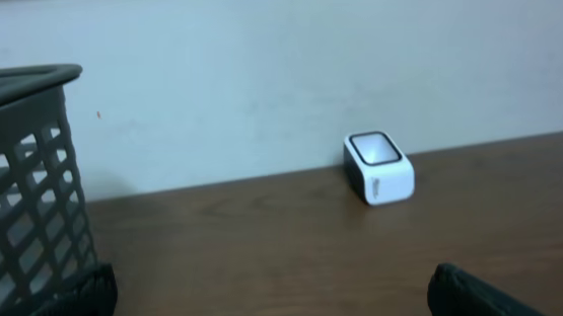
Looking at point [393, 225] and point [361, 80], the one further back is point [361, 80].
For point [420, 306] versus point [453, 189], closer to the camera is point [420, 306].
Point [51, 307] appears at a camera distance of 3 inches.
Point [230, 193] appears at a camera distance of 25 inches.
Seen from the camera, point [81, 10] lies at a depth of 20 inches.
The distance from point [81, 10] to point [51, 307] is 23 inches.
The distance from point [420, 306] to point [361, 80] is 16 inches.
